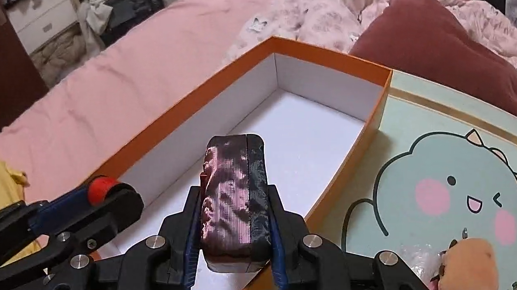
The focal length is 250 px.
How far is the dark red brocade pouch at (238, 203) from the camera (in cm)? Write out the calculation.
Actual size ≈ 2.6 cm
Edge pixels: (201, 206), (269, 202)
Size in the image = √((269 - 201)² + (206 - 202)²) = 68 px
Distance = focal length × actual size / size in the image = 250 × 2.6 / 68 = 9.6 cm
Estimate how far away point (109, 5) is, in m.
1.298
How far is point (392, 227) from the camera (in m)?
0.146
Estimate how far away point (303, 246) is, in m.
0.075
